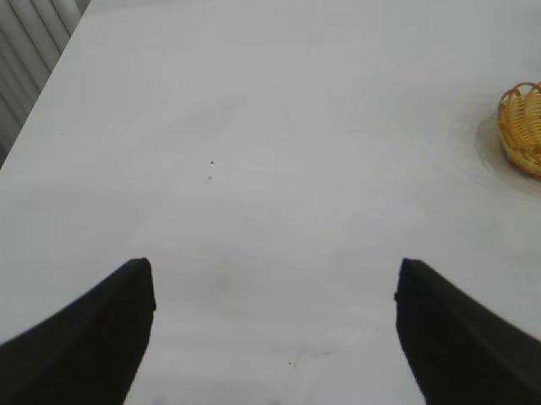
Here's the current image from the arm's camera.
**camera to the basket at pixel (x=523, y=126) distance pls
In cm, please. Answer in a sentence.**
The basket at pixel (x=523, y=126) lies at roughly 41.2 cm from the camera.

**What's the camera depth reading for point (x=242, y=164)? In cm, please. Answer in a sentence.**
From the viewpoint of this photo, point (x=242, y=164) is 41.8 cm away.

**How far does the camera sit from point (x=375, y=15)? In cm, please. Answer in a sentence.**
The distance from the camera to point (x=375, y=15) is 57.3 cm.

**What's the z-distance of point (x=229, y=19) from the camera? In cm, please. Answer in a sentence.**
The distance from the camera to point (x=229, y=19) is 55.8 cm.

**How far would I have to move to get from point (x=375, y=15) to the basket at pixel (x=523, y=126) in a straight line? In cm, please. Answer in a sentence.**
Point (x=375, y=15) and the basket at pixel (x=523, y=126) are 25.5 cm apart.

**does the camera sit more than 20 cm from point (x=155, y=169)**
Yes

